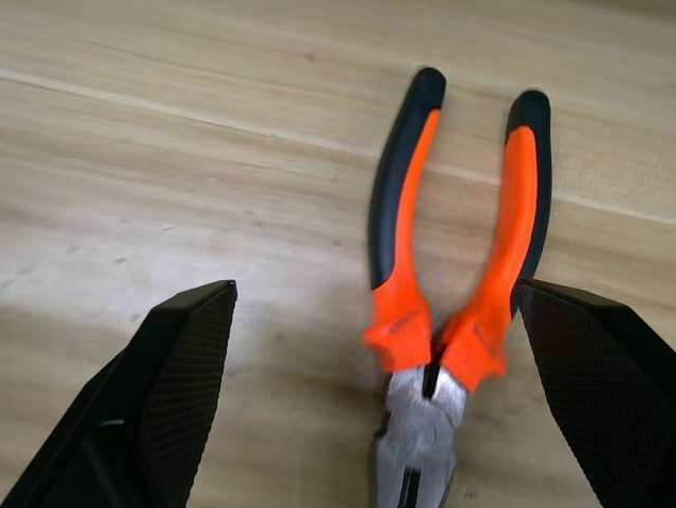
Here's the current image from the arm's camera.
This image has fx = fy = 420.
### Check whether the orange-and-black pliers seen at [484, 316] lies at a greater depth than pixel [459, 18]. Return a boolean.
False

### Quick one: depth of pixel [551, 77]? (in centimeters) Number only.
18.3

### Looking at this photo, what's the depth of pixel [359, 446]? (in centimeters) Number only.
13.7

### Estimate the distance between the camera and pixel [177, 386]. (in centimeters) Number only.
6.7

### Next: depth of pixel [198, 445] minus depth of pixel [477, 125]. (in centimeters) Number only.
-9.8

